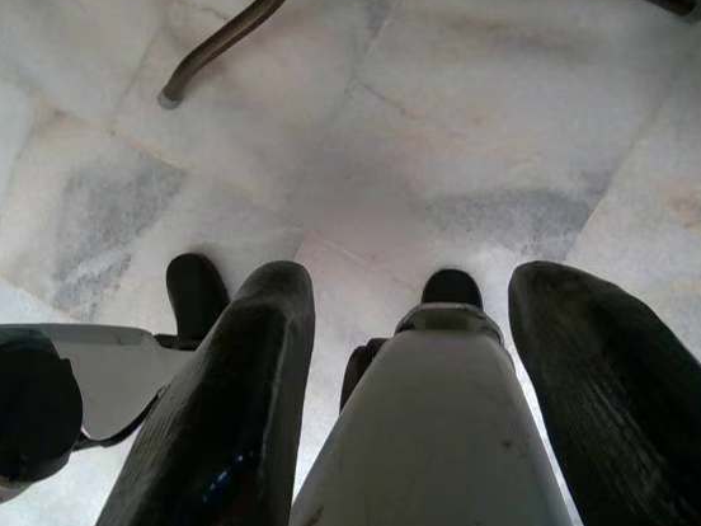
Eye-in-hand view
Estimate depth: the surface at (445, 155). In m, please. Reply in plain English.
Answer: The z-distance from the camera to the surface at (445, 155) is 0.613 m.
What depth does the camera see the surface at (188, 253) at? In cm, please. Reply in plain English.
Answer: The depth of the surface at (188, 253) is 66.4 cm.
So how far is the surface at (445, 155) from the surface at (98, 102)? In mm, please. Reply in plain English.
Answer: The straight-line distance between the surface at (445, 155) and the surface at (98, 102) is 481 mm.
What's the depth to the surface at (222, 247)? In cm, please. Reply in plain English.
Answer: The z-distance from the camera to the surface at (222, 247) is 66.1 cm.
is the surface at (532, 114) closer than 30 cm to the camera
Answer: no
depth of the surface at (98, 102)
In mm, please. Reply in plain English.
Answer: The surface at (98, 102) has a depth from the camera of 699 mm.
